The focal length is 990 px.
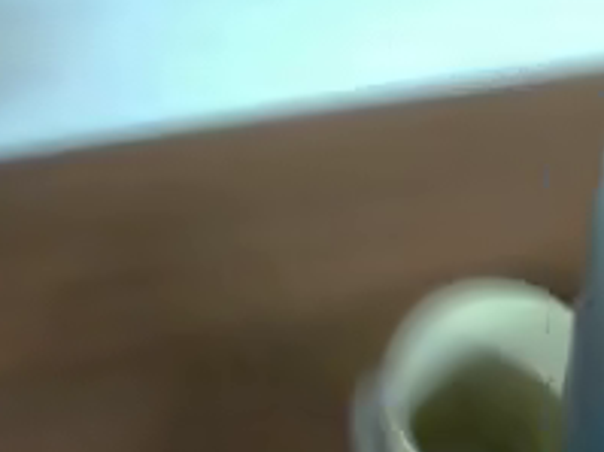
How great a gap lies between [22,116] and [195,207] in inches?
4.59

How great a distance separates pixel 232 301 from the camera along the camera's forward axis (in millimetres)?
642

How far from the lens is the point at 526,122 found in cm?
69.9

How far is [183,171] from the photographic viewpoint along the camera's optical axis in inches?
27.22

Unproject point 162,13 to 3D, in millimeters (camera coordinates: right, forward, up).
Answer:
(-77, 613, 123)

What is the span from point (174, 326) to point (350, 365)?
0.358 feet

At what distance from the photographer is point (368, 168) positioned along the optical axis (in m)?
0.686

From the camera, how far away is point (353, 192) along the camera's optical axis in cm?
67.7

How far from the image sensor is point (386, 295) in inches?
25.09

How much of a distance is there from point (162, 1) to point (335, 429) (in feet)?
0.876

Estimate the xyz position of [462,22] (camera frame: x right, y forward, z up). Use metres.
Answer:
(0.108, 0.661, 0.137)

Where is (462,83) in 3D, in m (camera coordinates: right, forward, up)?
(0.117, 0.717, 0.104)

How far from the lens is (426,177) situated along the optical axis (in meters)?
0.679

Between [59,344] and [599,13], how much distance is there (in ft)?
1.352

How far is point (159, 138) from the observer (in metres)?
0.706

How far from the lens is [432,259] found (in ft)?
2.125
